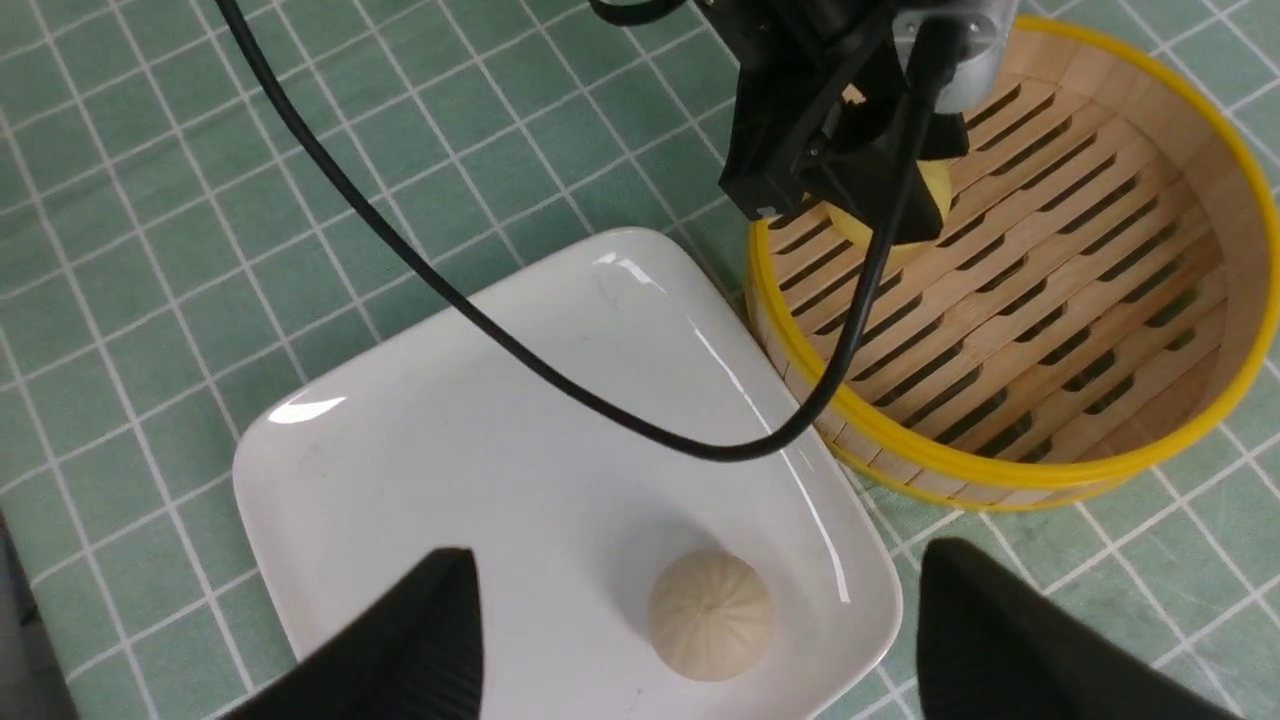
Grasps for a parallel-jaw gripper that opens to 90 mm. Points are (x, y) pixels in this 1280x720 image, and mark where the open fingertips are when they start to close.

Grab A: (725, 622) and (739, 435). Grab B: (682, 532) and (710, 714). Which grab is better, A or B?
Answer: B

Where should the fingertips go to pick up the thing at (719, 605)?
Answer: [[626, 608], [796, 628]]

